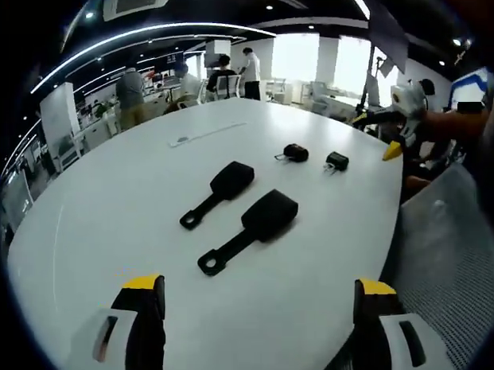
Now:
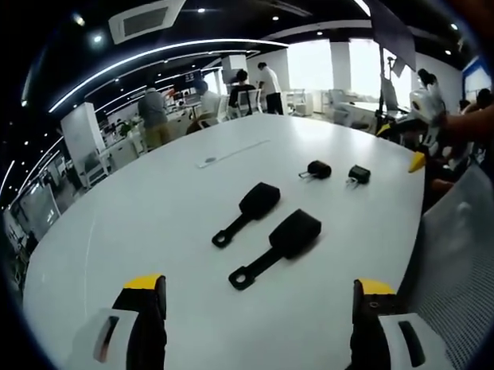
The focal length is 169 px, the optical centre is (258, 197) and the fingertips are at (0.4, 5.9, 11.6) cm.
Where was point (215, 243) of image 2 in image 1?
[183, 225]
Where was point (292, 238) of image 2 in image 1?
[266, 220]
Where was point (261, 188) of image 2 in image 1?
[234, 167]
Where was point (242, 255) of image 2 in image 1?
[212, 237]
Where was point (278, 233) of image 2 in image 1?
[251, 214]
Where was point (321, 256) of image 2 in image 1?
[298, 240]
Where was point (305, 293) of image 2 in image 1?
[281, 279]
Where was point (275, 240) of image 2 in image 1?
[248, 222]
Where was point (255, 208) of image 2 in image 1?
[227, 188]
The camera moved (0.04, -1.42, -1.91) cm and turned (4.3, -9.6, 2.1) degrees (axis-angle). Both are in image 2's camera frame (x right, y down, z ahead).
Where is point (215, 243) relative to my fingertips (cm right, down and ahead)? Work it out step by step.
In image 1: (183, 225)
Lens distortion: small
Corrected for the turn = (183, 225) rotated by (-4.3, 9.6, -2.1) degrees = (215, 238)
Parallax in y = 238 - 243 = -5 px, too small to triangulate
Estimated depth ≈ 27.0 cm
Right of the camera ≈ -7.3 cm
Down from the camera ≈ 7.7 cm
Offset = (right, down, depth) - fingertips = (-7.3, 7.7, 27.0) - (0.4, 5.9, 11.6) = (-7.7, 1.8, 15.4) cm
If I closed now, would that point be between the fingertips? no
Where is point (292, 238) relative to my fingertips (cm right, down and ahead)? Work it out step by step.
In image 1: (266, 220)
Lens distortion: small
Corrected for the turn = (266, 220) rotated by (-4.3, 9.6, -2.1) degrees = (296, 233)
Parallax in y = 233 - 238 = -5 px, too small to triangulate
Estimated depth ≈ 23.6 cm
Right of the camera ≈ 4.9 cm
Down from the camera ≈ 5.9 cm
Offset = (right, down, depth) - fingertips = (4.9, 5.9, 23.6) - (0.4, 5.9, 11.6) = (4.5, 0.0, 12.0) cm
If I closed now, would that point be between the fingertips? no
